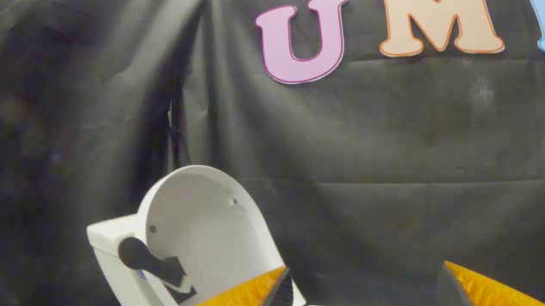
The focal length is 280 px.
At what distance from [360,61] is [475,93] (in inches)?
13.02

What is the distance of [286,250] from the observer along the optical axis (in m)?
0.87

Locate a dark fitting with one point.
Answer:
(152,264)

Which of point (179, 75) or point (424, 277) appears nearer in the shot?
point (424, 277)

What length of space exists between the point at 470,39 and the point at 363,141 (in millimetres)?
451

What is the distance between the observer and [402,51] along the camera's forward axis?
0.65 metres

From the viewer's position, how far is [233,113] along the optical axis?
0.91 metres

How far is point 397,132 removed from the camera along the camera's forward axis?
27.08 inches

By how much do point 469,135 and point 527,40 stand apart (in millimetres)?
385

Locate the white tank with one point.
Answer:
[108, 249]

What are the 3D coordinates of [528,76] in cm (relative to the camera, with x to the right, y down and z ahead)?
(65.6, -25.9, 49.6)

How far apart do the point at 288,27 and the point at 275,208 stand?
0.65 meters

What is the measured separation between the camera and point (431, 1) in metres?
0.59

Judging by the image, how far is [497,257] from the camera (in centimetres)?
55.3

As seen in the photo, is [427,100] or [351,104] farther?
[351,104]

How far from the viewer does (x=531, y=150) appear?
0.50 meters

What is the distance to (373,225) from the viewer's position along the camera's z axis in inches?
28.63

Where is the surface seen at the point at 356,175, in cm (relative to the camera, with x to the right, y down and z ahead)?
(22.9, 7.0, 74.4)

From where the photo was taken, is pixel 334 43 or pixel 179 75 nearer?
pixel 334 43
